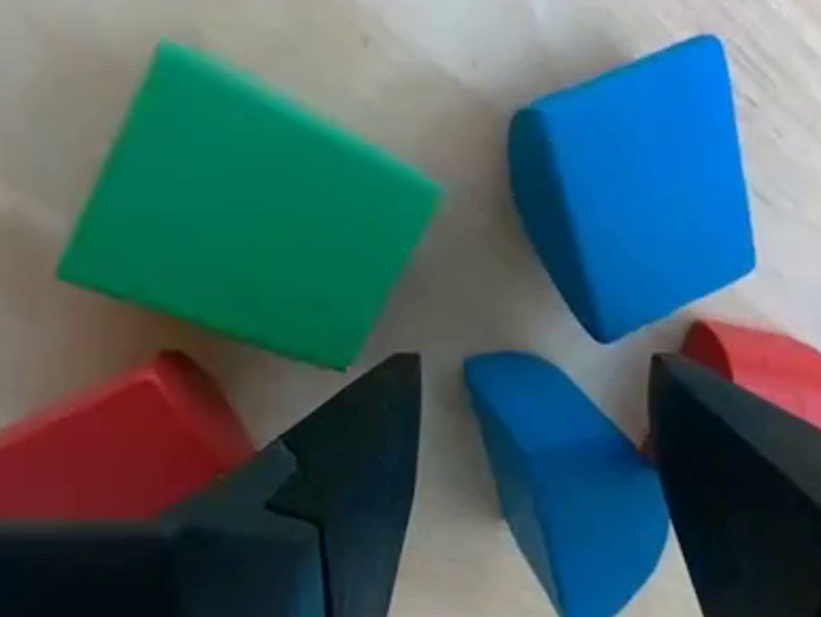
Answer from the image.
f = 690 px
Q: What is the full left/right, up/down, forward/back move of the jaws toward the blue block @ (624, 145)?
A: right: 1.1 cm, up: 3.7 cm, forward: 0.1 cm
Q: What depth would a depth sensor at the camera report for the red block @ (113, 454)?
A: roughly 8.9 cm
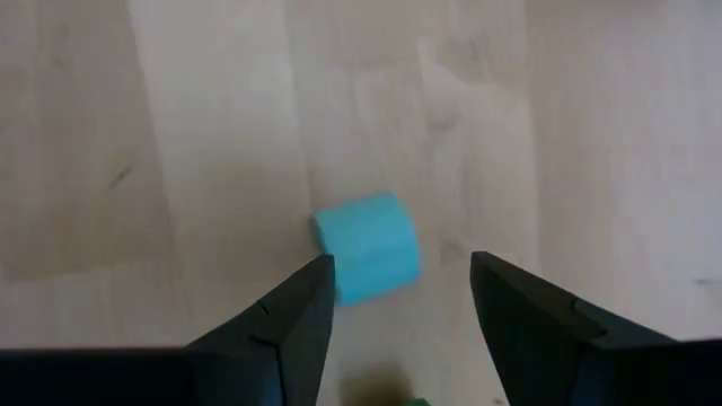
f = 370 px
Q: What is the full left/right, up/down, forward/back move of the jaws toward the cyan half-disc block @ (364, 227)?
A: left: 1.0 cm, up: 0.5 cm, forward: 1.8 cm
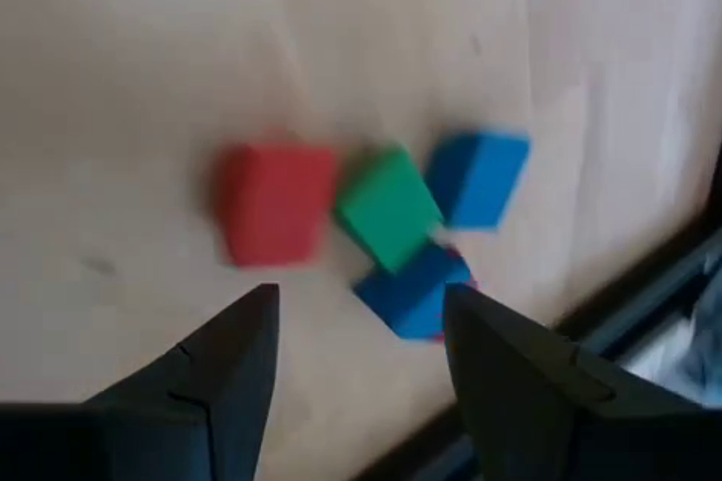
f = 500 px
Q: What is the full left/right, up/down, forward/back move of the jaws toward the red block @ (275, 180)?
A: left: 2.2 cm, up: 1.5 cm, forward: 4.5 cm
